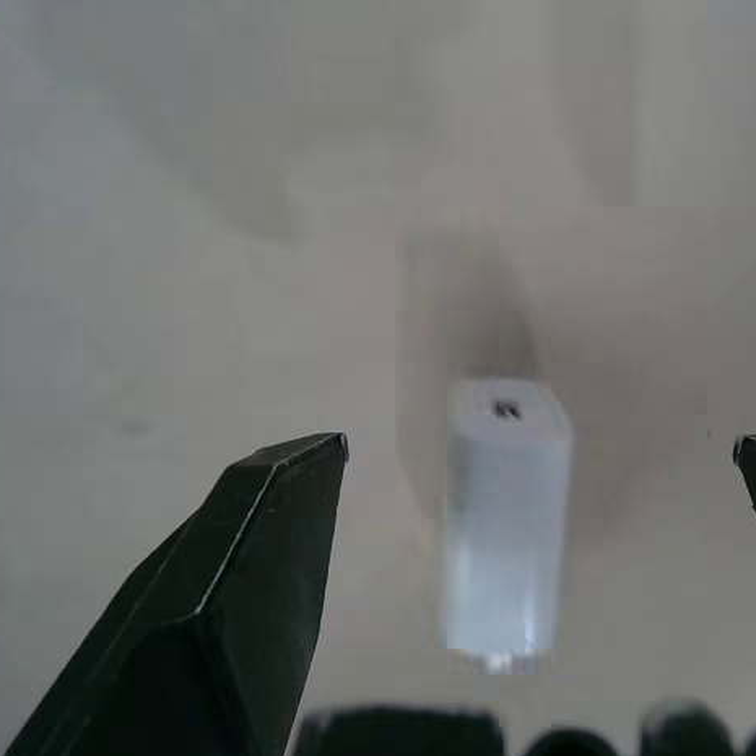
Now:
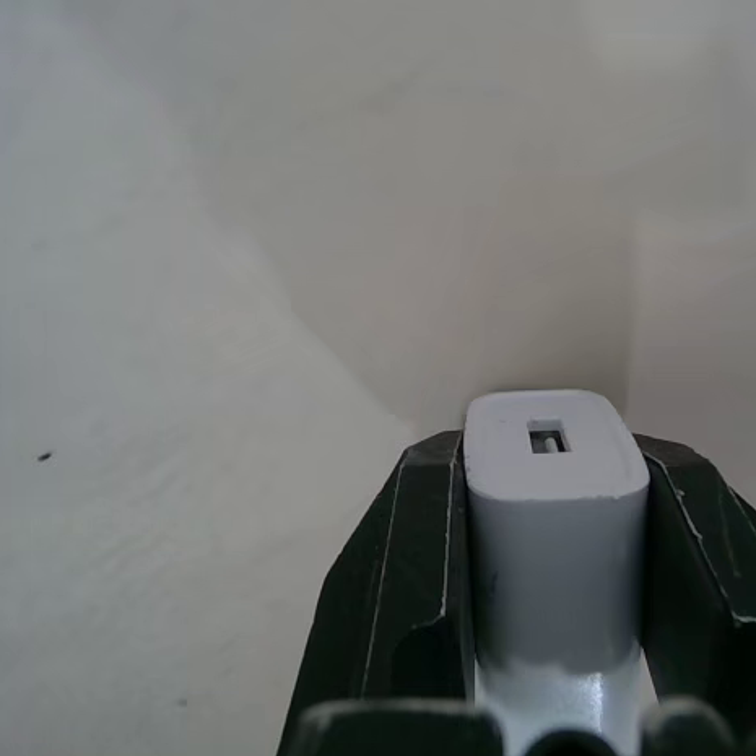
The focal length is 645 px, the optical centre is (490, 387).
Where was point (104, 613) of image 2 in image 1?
hidden
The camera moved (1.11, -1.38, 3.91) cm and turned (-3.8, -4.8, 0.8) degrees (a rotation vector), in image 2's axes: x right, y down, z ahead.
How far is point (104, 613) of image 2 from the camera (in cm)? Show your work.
Match in image 1: hidden, so can't triangulate
Depth: about 12.4 cm
